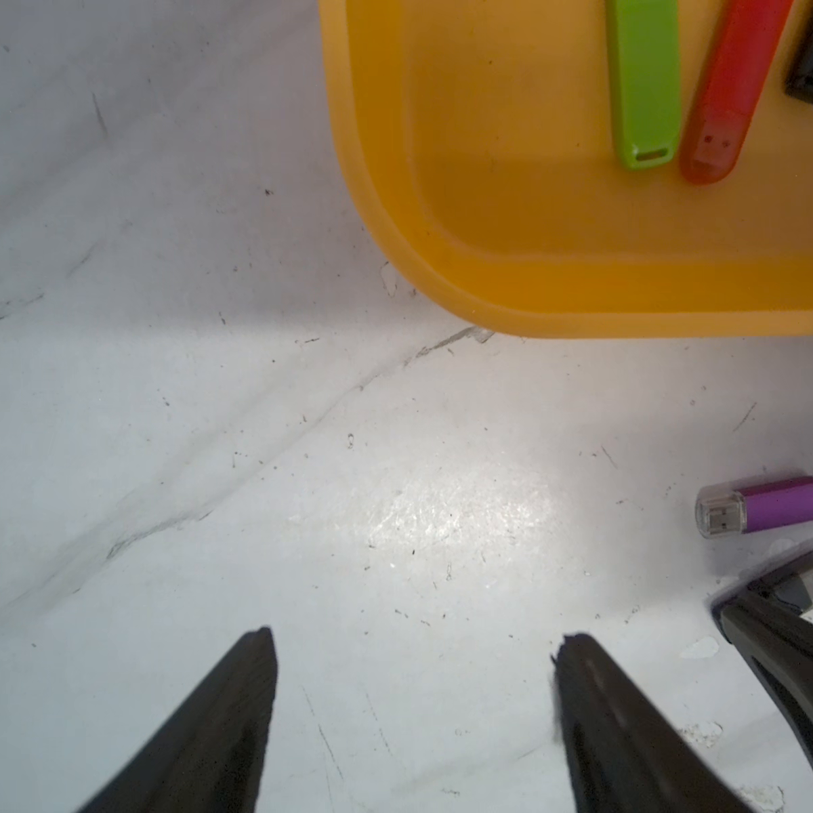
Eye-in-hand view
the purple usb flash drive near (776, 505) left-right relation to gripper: right
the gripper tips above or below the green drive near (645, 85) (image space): below
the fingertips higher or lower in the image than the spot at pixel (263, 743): higher
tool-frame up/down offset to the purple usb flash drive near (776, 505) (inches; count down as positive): 1.2
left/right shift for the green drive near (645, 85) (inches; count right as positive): 2.7
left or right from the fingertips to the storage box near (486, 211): right
